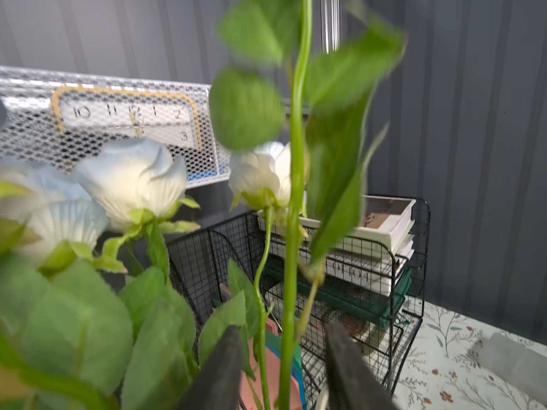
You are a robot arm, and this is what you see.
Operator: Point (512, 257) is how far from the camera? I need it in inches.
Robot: Looks like 16.8in.
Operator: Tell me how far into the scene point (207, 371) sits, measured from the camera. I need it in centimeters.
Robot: 6.9cm or so.
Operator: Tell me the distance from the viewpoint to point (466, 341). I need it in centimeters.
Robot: Roughly 42.7cm.
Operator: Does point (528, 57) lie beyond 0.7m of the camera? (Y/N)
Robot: N.
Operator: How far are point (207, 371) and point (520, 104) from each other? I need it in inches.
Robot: Around 22.2in.
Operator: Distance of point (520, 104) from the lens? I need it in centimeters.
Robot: About 36.9cm from the camera.
